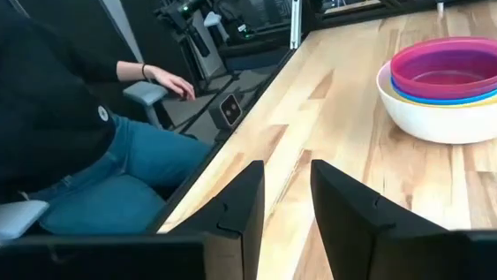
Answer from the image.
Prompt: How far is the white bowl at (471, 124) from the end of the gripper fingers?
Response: The gap is 25.0cm.

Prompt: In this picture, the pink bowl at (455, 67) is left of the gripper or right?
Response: Pretty sure it's right.

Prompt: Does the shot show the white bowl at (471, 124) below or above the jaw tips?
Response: In the shot, the white bowl at (471, 124) is above the jaw tips.

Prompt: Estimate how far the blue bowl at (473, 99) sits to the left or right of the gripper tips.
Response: 19.2cm right, approximately.

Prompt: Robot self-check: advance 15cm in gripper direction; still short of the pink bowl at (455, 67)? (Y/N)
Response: Y

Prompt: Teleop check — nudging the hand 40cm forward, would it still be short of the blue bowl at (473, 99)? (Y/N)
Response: N

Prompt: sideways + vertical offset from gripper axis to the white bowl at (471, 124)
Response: It's 18.8cm right and 4.2cm down in the gripper's frame.

